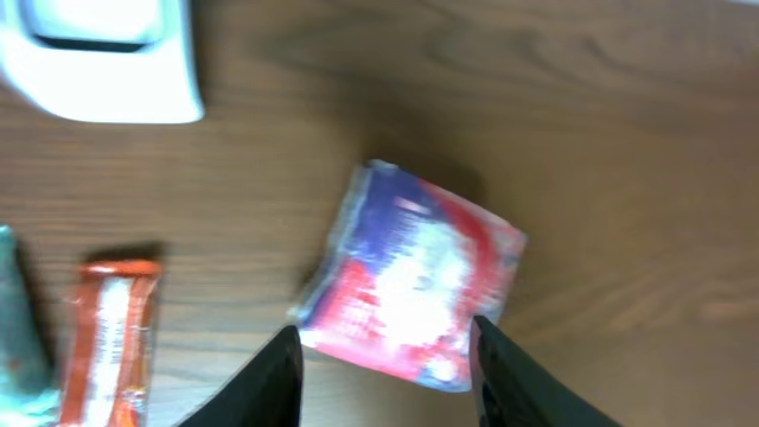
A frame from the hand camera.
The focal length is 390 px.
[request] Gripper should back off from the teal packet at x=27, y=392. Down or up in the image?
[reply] Up.
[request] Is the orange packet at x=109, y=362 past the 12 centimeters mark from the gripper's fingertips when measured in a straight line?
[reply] Yes.
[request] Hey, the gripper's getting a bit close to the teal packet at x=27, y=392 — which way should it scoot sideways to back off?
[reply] Right.
